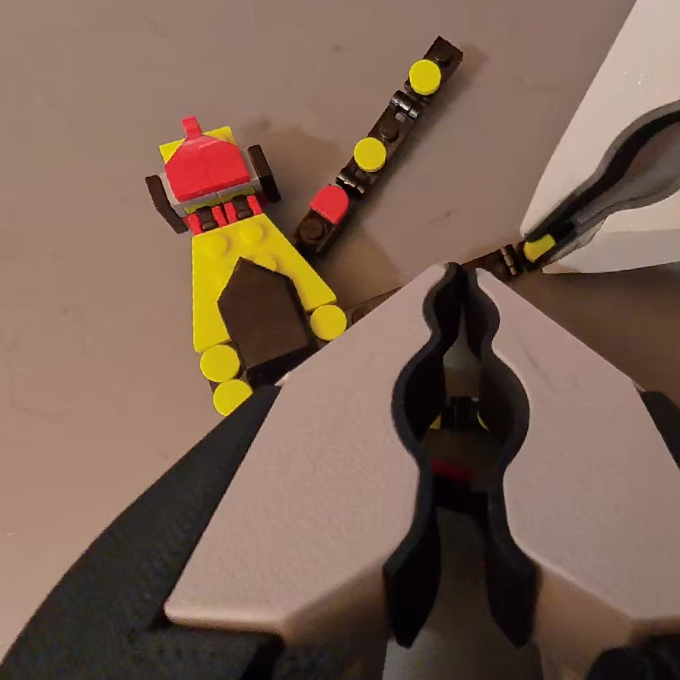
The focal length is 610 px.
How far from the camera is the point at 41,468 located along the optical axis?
0.162 meters

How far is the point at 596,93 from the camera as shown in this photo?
0.386 feet

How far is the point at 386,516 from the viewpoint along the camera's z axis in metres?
0.076

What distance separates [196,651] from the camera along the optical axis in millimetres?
66

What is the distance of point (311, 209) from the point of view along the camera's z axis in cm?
15.6

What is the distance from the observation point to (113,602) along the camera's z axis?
0.238ft

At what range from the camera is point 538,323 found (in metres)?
0.107

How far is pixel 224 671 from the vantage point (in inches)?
2.50
